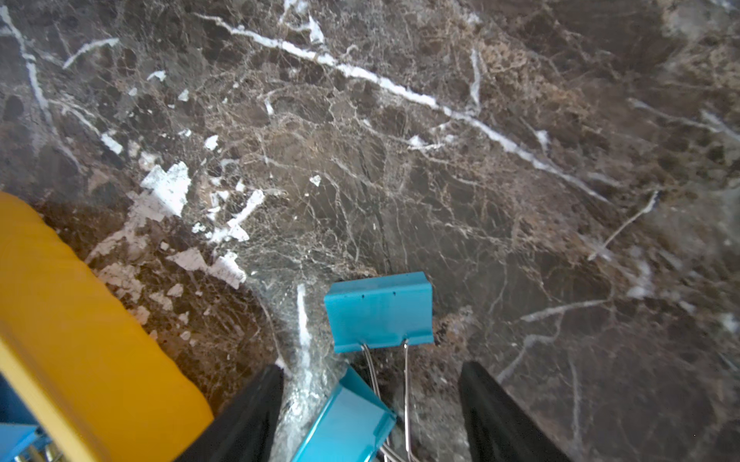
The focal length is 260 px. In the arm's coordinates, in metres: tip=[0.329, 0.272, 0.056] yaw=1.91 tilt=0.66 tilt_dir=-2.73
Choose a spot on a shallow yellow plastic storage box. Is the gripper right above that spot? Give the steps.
Shallow yellow plastic storage box: pixel (111, 398)
Going straight down, the gripper lands at: (371, 354)
Gap right in the image ≈ -0.099 m
Gap up in the image ≈ -0.009 m
Image right, in the arm's axes = (cos(yaw), sin(yaw)) = (cos(1.91), sin(1.91)) = (-0.333, 0.943)
Image up, in the arm's axes = (-sin(yaw), cos(yaw)) = (-0.943, -0.333)
Move = gap right * image right + gap up * image up = -0.099 * (-0.333, 0.943) + (-0.009) * (-0.943, -0.333) = (0.041, -0.090) m
New position = tip + move = (0.329, 0.272) + (0.041, -0.090) = (0.370, 0.182) m
Length of the move = sqrt(0.041^2 + (-0.090)^2) = 0.099 m
Lined up (within 0.02 m)? 0.099 >= 0.02, so no
